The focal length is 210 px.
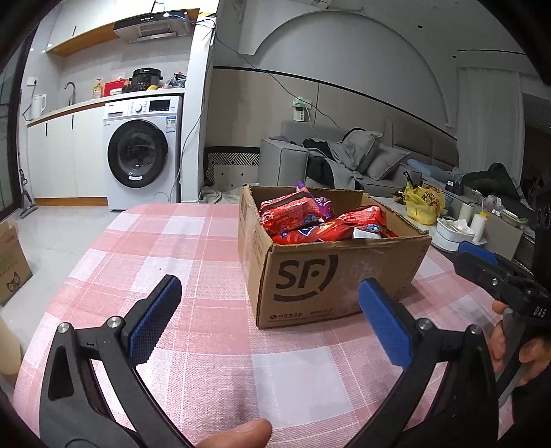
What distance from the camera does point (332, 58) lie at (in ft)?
7.61

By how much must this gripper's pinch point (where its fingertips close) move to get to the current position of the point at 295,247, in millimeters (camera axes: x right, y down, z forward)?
(24, -8, 61)

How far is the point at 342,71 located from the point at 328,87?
0.39 metres

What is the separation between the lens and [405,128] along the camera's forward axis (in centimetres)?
290.5

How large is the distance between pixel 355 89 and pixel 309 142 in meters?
1.38

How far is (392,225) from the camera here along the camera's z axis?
1.050ft

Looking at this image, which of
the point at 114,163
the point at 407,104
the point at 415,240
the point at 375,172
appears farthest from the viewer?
the point at 407,104

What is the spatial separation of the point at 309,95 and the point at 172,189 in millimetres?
2121

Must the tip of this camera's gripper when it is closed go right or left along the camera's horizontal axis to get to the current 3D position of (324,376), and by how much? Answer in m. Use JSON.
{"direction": "right", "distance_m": 0.062}

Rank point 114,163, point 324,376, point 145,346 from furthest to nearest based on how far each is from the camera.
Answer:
1. point 114,163
2. point 324,376
3. point 145,346

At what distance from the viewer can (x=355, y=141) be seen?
2.27 m

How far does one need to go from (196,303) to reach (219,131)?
8.486 feet

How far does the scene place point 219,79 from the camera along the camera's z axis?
2.21 meters

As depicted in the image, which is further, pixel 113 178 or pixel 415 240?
pixel 113 178

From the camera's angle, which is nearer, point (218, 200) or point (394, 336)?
point (394, 336)

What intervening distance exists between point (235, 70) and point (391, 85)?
8.271ft

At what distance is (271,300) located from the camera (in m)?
0.22

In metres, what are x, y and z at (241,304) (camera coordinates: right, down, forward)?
(-0.040, 0.120, 0.278)

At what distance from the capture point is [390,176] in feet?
7.51

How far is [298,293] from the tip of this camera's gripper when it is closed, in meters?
0.10

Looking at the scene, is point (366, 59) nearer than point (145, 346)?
No

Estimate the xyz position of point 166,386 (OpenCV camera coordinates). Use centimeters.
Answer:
(-10.5, 17.2, 14.6)

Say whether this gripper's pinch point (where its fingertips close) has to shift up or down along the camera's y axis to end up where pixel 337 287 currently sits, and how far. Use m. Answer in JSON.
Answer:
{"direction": "down", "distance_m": 0.045}

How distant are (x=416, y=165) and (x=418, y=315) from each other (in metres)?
3.13

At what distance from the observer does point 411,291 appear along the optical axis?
0.32 metres

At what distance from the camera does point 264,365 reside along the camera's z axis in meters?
0.19

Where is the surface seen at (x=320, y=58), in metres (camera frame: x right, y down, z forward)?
(0.719, -2.245, 2.299)
